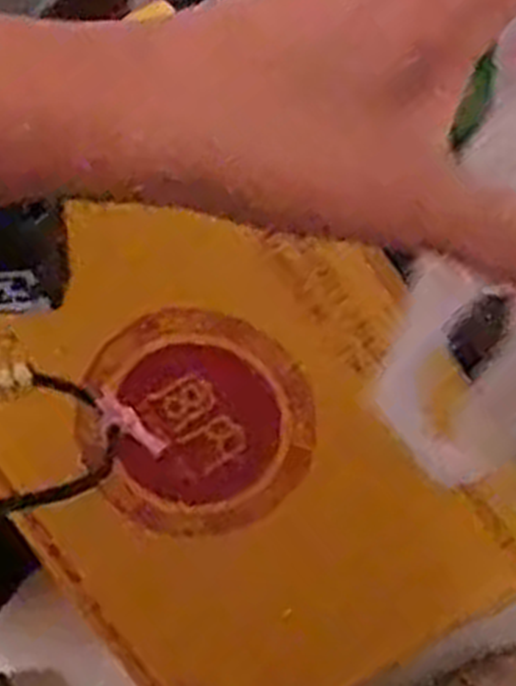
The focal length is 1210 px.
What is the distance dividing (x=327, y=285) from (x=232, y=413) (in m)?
0.073

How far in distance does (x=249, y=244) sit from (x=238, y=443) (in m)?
0.093

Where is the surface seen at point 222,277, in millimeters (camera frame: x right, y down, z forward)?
(-16, -30, 546)

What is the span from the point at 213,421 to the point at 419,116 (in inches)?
11.78

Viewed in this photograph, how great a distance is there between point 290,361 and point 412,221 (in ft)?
0.844

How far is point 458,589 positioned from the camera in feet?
1.921

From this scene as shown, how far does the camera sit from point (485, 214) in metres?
0.298

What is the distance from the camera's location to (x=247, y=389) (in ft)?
1.836

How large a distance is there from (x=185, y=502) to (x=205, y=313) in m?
0.091

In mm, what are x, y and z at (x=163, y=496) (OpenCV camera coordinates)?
(-44, 70, 577)

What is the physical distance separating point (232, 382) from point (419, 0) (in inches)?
11.89

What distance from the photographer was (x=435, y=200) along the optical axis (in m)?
0.296

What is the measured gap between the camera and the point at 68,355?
1.825 feet

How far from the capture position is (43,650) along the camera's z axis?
710 millimetres

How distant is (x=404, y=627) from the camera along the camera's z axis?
1.949 feet

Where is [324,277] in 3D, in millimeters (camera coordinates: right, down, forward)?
(30, -30, 551)

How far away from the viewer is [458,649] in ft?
2.331

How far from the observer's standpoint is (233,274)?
0.546m
